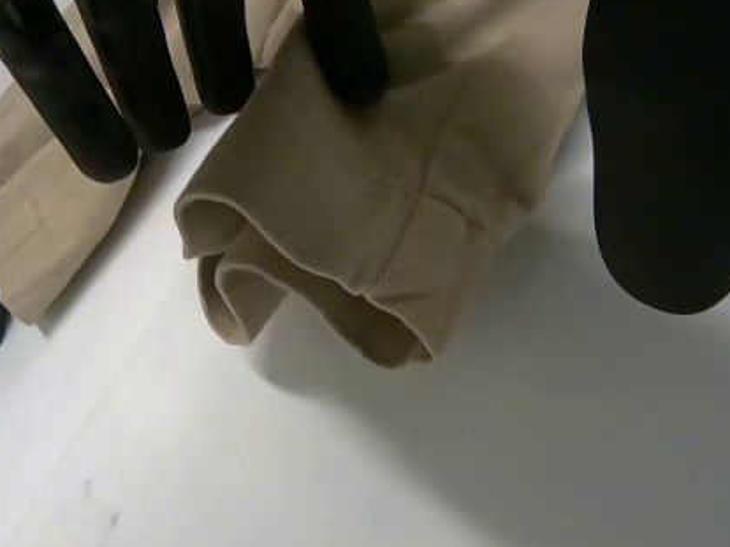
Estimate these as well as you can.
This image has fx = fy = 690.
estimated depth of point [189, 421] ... 0.224 m
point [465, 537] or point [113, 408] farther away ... point [113, 408]
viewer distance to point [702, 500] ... 0.145 m
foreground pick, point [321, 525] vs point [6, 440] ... point [321, 525]
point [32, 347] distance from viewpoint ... 0.296 m
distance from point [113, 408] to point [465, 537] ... 0.141 m
